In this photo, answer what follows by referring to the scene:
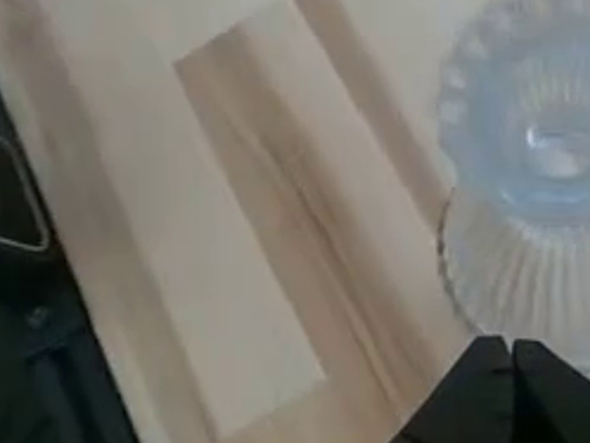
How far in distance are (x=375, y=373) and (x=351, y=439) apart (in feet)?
0.056

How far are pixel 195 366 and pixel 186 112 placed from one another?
2.97 inches

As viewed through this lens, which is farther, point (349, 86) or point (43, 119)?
point (43, 119)

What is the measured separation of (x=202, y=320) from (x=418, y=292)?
0.060 metres

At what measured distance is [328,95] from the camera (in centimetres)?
22.2

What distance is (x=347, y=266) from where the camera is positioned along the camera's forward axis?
8.04 inches

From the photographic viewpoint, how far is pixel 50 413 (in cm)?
22.5

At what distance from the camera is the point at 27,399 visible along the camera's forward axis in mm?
228

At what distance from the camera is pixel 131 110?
24.6 cm

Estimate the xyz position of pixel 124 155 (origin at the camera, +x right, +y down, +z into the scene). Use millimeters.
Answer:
(-49, -20, 242)

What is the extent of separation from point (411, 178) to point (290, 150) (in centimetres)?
3.7

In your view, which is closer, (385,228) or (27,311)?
(385,228)

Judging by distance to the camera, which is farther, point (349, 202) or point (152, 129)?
point (152, 129)

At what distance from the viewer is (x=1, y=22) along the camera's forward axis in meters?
0.276

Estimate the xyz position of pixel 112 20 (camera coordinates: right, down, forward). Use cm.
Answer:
(-5.6, -6.4, 25.9)

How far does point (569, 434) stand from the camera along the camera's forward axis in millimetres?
70

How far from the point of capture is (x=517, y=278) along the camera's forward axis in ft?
0.606
